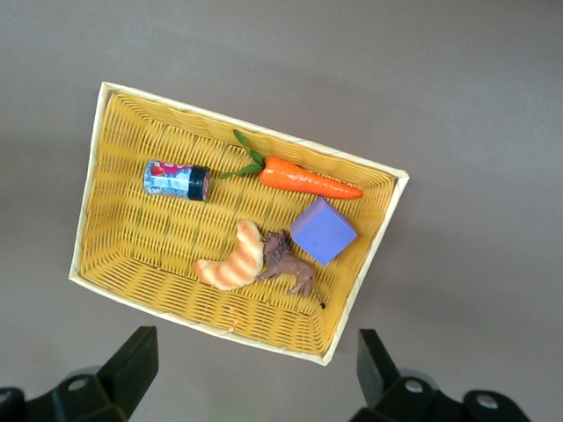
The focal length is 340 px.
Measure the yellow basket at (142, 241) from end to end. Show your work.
Real size ~ 37.9 cm
Edges: (85, 185), (367, 270)
Size in the image = sqrt((367 - 85)**2 + (270 - 185)**2) = 295 px
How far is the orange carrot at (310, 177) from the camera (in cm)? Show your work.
Real size ~ 15.0 cm
Edges: (254, 161), (362, 193)
Size in the image = sqrt((362 - 254)**2 + (193 - 161)**2) = 113 px
Depth = focal length * real size / size in the image = 340 * 15.0 / 113 = 45.1 cm
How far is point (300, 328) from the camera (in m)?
0.505
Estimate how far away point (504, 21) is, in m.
0.429
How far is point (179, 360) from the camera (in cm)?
55.9
